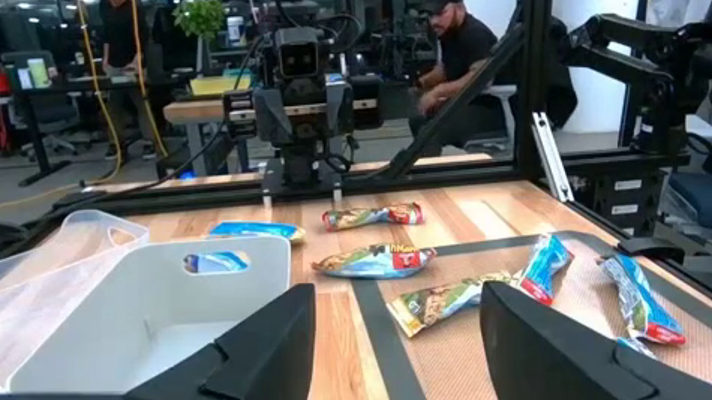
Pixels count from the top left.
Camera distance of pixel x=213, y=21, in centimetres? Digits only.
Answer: 258.7
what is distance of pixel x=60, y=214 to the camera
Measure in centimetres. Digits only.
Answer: 71.0
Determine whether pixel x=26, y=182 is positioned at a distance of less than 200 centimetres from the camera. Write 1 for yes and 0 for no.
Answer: 0
